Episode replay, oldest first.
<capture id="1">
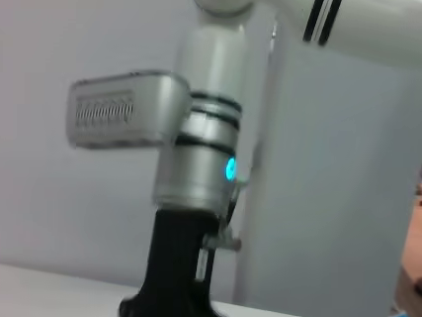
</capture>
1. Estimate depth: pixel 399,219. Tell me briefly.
About 86.6 cm.
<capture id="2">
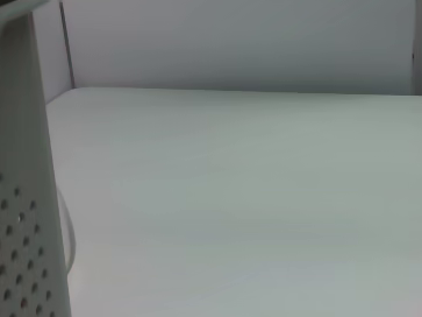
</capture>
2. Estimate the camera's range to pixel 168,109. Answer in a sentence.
Its depth is about 74.9 cm.
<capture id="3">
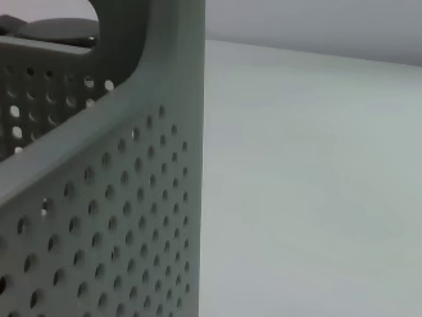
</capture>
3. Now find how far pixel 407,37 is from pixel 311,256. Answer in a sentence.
That's roughly 41.9 cm.
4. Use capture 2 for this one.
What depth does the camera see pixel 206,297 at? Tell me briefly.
About 42.1 cm.
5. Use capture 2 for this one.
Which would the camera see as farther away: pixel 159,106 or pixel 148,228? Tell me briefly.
Probably pixel 159,106.
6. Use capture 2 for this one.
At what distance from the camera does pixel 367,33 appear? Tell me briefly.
77.9 cm.
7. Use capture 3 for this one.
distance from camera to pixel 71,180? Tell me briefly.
Estimated at 19.8 cm.
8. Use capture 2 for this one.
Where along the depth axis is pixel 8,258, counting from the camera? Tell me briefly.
25.0 cm or so.
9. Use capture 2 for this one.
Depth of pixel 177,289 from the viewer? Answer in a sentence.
I'd say 43.1 cm.
